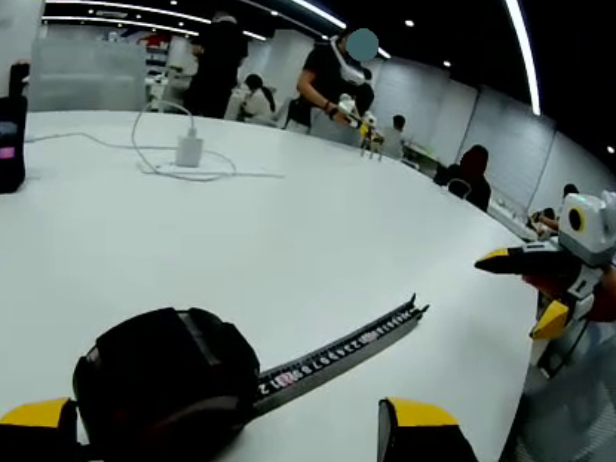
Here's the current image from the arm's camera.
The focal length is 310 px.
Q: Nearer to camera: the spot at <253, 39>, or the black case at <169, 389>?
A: black case at <169, 389>
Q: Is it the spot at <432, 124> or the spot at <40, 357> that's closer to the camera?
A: spot at <40, 357>
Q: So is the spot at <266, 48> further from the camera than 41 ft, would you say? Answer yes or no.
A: no
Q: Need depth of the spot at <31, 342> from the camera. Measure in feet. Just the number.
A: 0.5
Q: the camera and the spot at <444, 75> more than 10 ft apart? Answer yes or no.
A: yes
